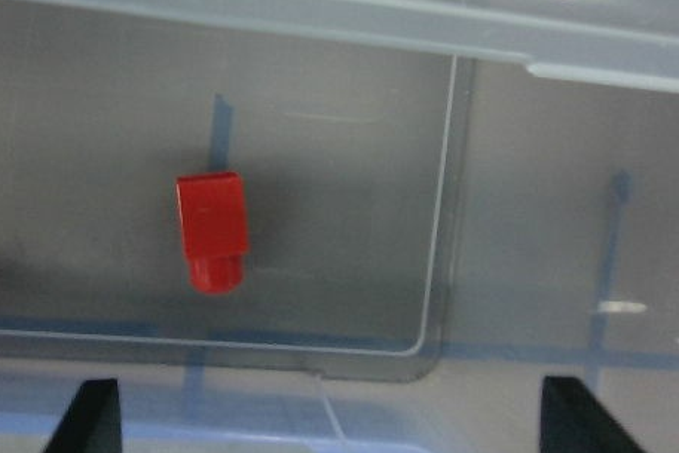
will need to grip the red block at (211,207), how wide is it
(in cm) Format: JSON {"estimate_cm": 3.2}
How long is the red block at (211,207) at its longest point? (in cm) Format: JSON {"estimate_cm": 5.9}
